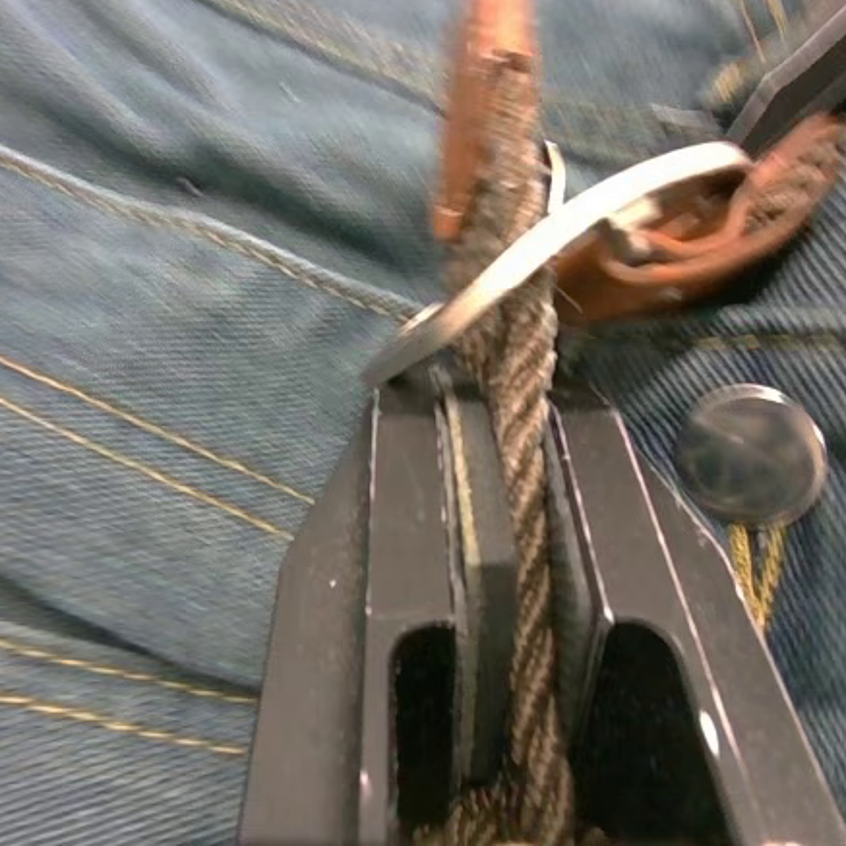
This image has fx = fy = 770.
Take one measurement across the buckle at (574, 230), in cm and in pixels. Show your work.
Actual span ≈ 4.4 cm
Opposite edges: (387, 343), (723, 142)
Span in the image = √((723 − 387)² + (343 − 142)²) = 392 px
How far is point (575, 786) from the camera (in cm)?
6.3
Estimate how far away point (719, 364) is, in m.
0.090
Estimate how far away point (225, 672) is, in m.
0.085
